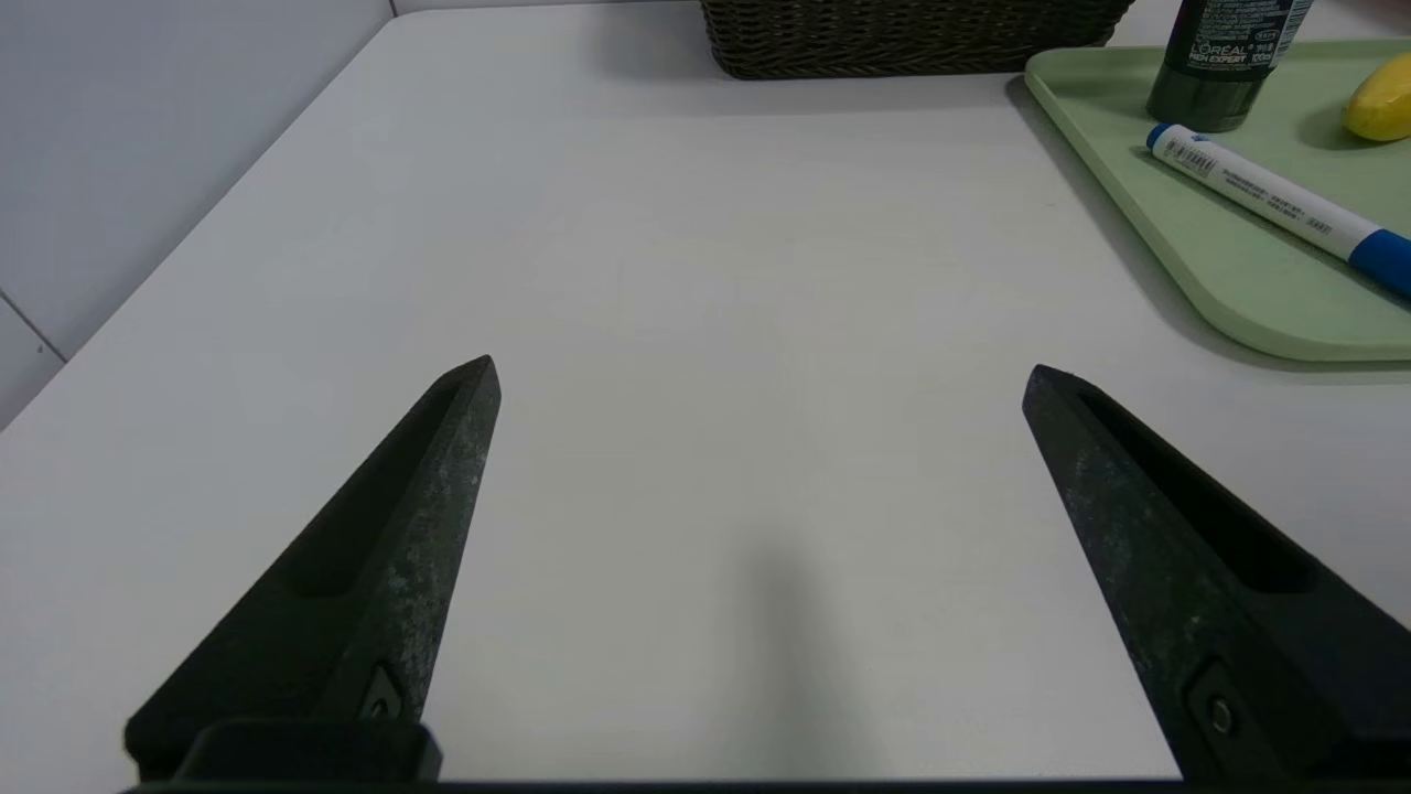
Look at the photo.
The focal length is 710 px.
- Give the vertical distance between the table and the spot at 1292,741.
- 10.1 centimeters
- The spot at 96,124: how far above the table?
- 5.6 centimeters
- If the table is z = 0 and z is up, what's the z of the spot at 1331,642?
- 10.5 centimeters
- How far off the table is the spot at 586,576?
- 0.0 centimeters
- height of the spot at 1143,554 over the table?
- 9.3 centimeters
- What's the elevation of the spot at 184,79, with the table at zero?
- 5.0 centimeters
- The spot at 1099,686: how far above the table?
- 0.0 centimeters
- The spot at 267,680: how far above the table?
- 11.1 centimeters
